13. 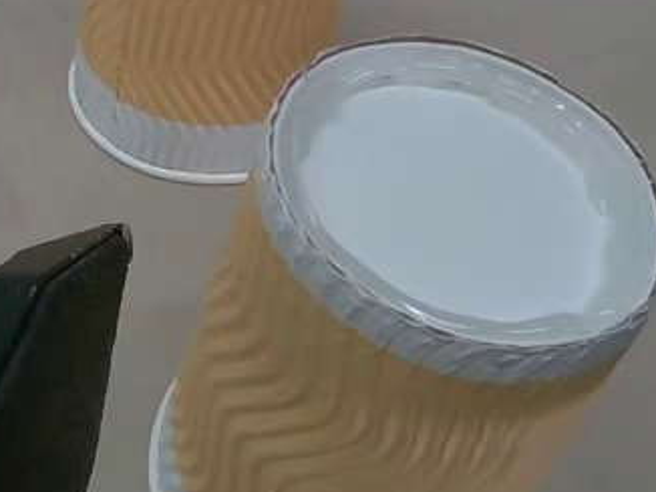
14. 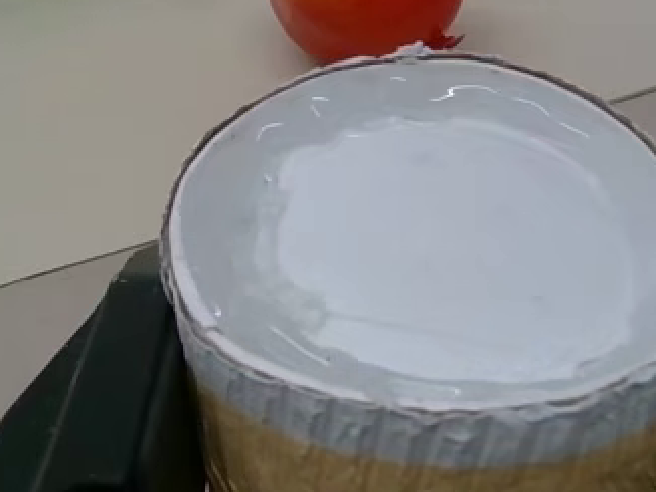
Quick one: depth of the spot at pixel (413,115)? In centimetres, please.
8.4

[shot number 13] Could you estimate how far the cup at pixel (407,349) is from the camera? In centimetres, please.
9.0

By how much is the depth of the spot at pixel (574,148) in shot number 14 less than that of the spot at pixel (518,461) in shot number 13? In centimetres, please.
2.7

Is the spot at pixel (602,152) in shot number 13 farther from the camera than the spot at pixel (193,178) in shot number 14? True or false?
True.

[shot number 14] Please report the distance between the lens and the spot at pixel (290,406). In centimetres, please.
6.1

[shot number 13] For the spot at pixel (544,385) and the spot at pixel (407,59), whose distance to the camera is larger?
spot at pixel (407,59)

